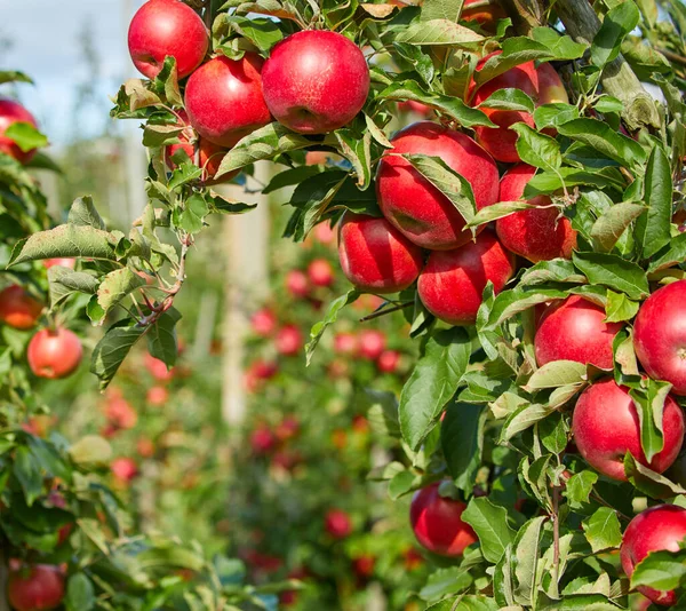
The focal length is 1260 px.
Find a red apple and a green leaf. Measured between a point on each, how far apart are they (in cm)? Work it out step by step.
Red apple: pixel (425, 197), depth: about 78.5 cm
Green leaf: pixel (432, 382), depth: about 84.0 cm
Gap in the image plane: about 11.9 cm
Depth gap = 84.0 - 78.5 = 5.5 cm
Distance = sqrt(gap in the image plane^2 + depth gap^2) = sqrt(11.9^2 + 5.5^2) = 13.1 cm
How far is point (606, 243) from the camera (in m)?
0.745
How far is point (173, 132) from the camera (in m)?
0.808
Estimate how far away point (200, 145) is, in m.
0.832
